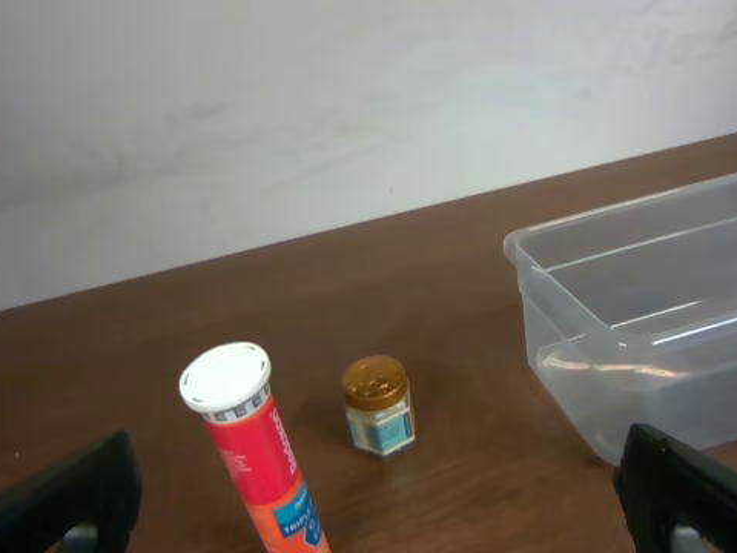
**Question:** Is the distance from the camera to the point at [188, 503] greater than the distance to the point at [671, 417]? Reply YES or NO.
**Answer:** YES

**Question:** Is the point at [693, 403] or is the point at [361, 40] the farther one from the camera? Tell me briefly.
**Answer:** It's the point at [361, 40].

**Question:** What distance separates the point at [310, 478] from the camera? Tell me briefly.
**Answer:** Looks like 30.4 cm.

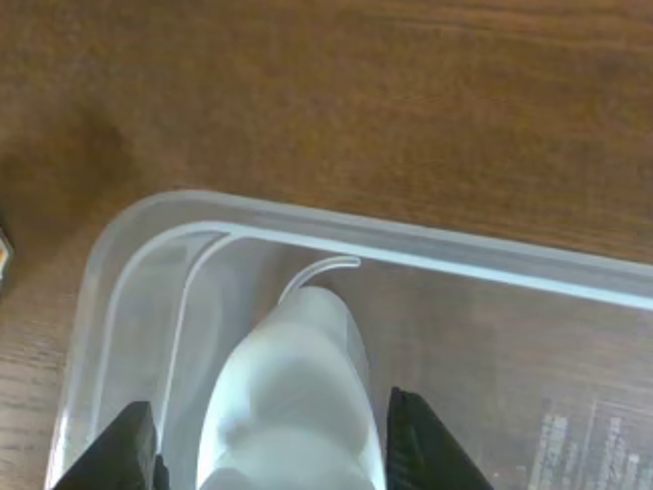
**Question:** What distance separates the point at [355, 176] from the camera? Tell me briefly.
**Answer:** Looks like 20.5 cm.

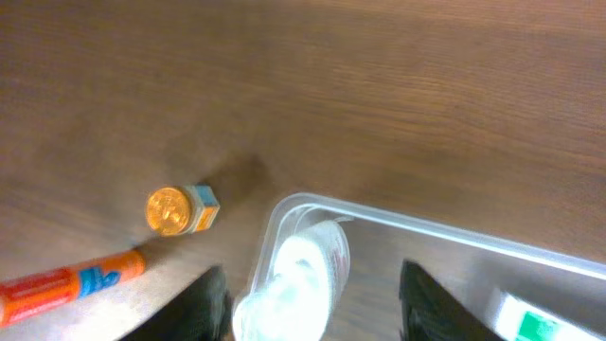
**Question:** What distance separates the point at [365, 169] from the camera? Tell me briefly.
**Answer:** Looks like 25.9 cm.

